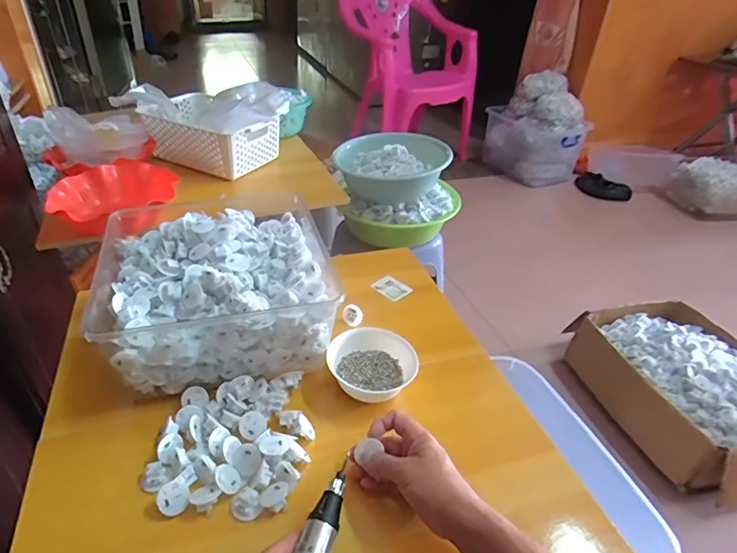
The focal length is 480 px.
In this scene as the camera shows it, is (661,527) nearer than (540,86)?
Yes

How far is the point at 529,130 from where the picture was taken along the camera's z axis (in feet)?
6.706

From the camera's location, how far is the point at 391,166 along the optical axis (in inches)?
46.97

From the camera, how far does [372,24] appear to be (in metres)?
2.150

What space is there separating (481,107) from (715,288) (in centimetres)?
140.7

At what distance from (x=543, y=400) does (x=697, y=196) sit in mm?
1371

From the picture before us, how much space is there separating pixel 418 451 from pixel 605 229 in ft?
5.792

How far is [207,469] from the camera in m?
0.510

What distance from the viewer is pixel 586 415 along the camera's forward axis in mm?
1174

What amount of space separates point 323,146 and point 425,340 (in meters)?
1.124

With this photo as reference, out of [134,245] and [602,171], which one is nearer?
[134,245]

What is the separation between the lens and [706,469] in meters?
1.012

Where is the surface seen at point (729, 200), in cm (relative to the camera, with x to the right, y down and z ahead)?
(128.5, -27.3, 184.7)

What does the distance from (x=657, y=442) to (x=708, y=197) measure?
3.945 feet

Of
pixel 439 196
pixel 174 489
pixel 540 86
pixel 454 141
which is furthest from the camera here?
pixel 454 141

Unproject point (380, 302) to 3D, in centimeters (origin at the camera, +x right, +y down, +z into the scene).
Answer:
(1.7, 4.3, 80.2)

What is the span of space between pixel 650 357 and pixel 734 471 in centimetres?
26.4

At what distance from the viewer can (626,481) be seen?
0.843 meters

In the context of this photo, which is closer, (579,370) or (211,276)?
(211,276)

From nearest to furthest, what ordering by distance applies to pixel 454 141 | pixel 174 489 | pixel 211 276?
pixel 174 489 < pixel 211 276 < pixel 454 141

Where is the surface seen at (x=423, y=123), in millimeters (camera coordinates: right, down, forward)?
(288, -817, 2599)

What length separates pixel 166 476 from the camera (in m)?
0.514

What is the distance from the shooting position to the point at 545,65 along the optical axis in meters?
2.130
